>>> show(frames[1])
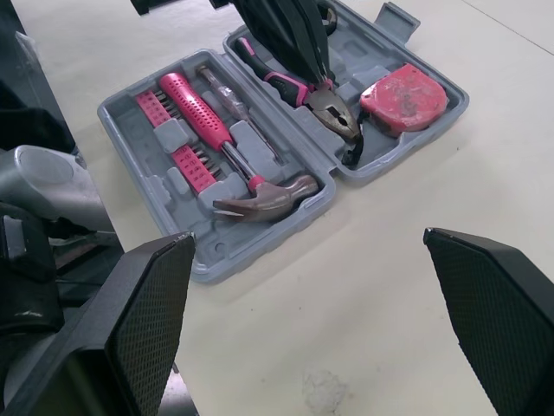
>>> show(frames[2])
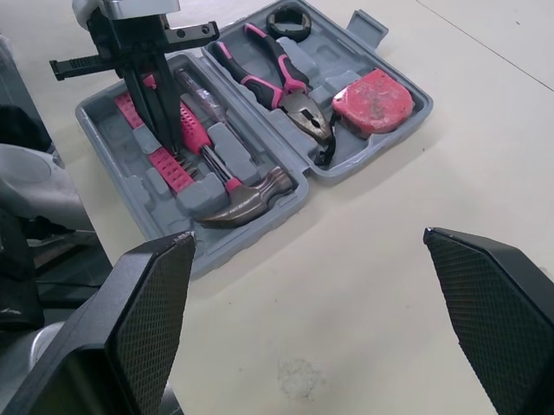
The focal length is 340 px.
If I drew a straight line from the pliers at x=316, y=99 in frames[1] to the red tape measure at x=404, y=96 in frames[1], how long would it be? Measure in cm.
~6.9 cm.
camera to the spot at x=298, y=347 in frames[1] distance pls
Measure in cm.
~21.5 cm.
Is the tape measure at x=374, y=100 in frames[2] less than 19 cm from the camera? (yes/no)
No.
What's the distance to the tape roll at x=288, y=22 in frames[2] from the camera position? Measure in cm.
~34.9 cm.
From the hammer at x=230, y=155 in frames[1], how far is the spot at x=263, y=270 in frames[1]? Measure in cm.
~9.3 cm.
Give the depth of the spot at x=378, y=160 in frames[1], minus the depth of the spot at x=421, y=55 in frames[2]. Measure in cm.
-9.2 cm.
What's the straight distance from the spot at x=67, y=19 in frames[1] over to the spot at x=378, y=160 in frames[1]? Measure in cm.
~40.2 cm.
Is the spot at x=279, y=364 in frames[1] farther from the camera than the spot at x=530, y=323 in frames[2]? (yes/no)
Yes.
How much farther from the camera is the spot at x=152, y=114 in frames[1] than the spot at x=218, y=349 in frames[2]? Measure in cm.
6.6 cm.
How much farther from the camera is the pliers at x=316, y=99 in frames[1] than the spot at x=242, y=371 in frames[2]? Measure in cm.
6.2 cm.
